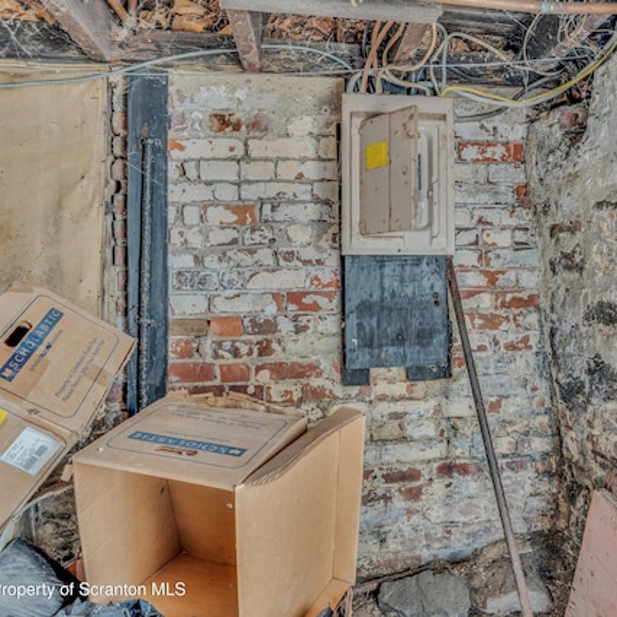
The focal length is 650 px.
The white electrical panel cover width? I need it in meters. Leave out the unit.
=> 0.31
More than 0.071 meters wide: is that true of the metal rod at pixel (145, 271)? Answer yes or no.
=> No.
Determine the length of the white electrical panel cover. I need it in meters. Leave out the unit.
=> 0.45
